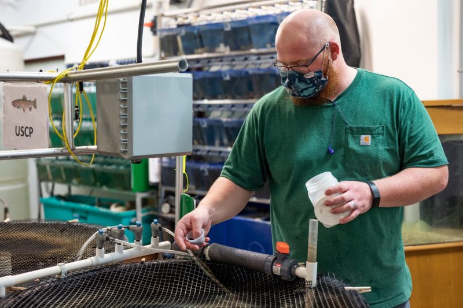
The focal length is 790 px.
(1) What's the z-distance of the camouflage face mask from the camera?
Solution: 2.33 m.
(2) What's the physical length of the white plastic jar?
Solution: 0.14 m.
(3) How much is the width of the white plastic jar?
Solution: 0.08 m.
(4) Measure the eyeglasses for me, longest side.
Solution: 0.16 m.
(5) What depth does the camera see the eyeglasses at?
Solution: 2.33 m.
